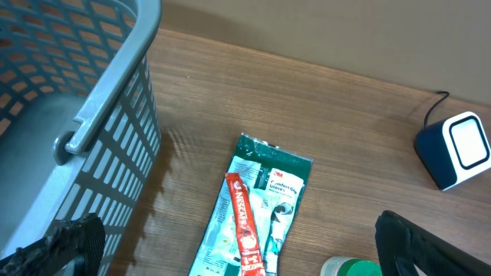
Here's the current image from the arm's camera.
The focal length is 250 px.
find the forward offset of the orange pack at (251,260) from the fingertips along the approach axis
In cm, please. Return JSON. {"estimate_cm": 16.5}
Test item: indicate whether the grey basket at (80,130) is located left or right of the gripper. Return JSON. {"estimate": "left"}
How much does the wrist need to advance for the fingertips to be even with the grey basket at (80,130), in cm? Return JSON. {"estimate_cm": 7.2}
